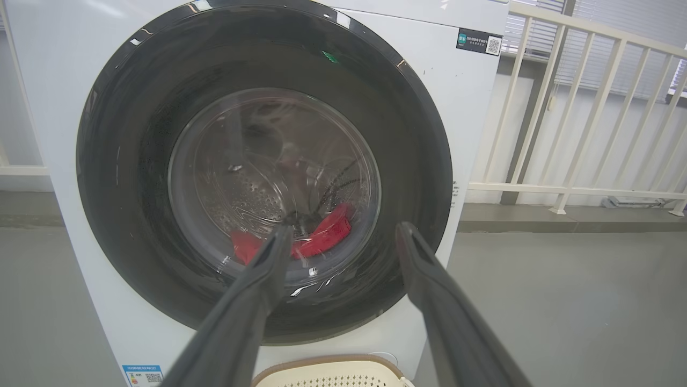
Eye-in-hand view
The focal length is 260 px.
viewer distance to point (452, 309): 0.066 m
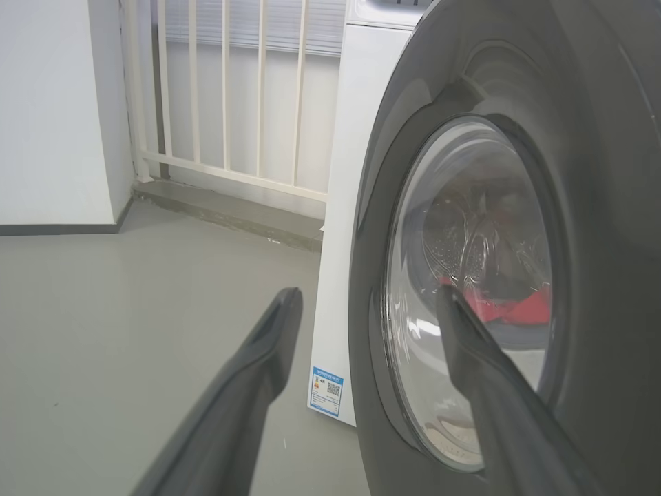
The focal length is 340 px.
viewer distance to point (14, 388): 0.735 m
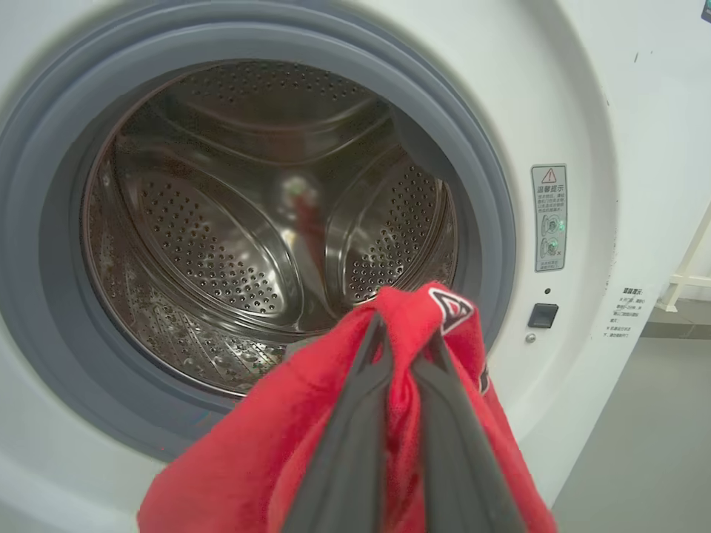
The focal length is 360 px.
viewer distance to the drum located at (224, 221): 0.555 m
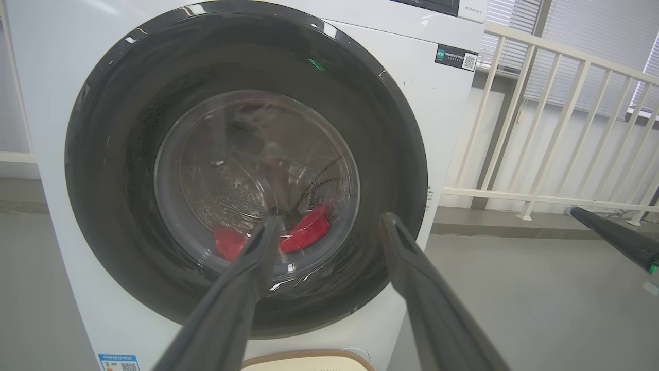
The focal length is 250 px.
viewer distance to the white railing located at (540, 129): 1.293 m
